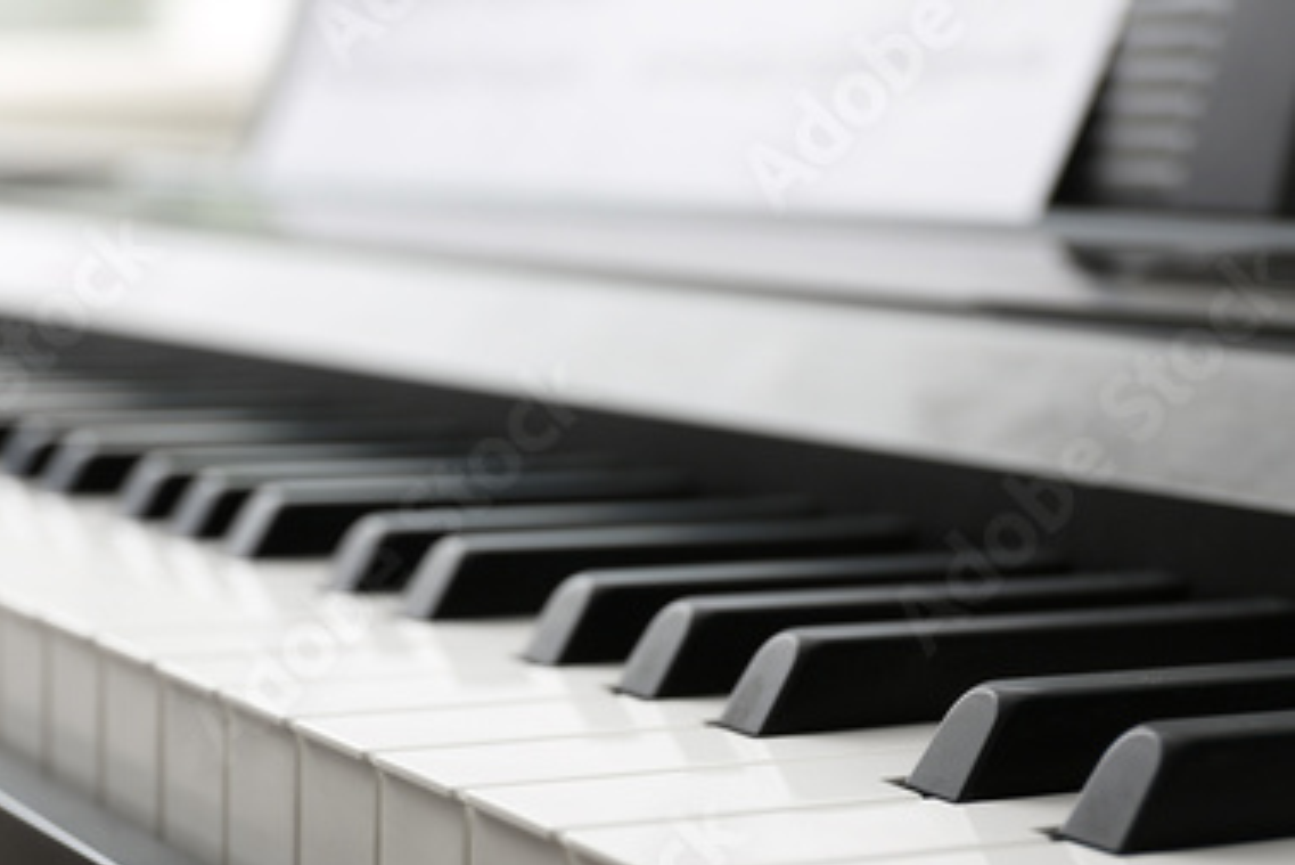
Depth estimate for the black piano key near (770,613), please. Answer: 0.515 metres
